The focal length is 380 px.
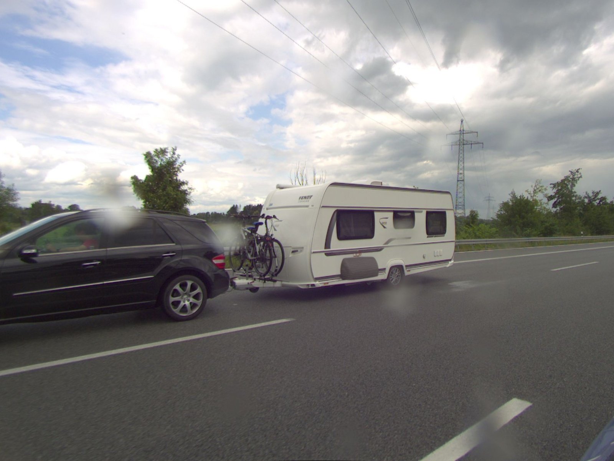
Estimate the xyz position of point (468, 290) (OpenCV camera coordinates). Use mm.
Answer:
(3873, 1378, 8985)

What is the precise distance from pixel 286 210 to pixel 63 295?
16.7 feet

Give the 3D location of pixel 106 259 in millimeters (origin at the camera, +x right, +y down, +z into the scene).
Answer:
(-2885, 396, 5617)

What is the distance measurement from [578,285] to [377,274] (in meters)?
5.46

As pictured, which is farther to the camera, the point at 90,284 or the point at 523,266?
the point at 523,266

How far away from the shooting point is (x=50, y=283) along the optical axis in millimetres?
5181

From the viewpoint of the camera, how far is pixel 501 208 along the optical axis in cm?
4532

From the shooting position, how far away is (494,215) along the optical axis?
44776 millimetres

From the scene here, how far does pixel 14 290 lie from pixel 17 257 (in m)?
0.41

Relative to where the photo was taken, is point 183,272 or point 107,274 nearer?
point 107,274

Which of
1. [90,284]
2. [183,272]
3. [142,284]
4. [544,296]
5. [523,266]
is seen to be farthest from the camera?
[523,266]

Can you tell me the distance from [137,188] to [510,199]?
41.4 meters

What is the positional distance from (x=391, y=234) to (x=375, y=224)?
0.55 meters

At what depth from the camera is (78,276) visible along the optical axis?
5.35m

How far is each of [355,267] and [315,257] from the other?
105 cm

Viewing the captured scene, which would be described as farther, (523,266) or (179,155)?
(179,155)

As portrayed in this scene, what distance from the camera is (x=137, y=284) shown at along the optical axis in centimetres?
581

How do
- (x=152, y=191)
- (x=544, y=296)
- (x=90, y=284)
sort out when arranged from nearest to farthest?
(x=90, y=284), (x=544, y=296), (x=152, y=191)

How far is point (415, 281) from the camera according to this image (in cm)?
1030

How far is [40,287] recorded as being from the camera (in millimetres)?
5248

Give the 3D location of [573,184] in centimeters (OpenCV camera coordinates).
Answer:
(5103, -833, 7085)

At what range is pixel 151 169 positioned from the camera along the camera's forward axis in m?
20.6

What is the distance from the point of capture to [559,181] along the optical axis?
7016 cm
